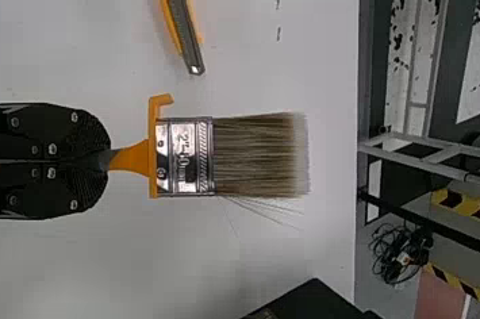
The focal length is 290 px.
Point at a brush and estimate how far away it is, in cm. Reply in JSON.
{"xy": [231, 157], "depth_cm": 17.8}
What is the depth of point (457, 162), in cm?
205.1
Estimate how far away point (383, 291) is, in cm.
220.1
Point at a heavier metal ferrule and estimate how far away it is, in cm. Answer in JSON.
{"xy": [184, 134], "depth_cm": 17.9}
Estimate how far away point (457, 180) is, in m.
1.977
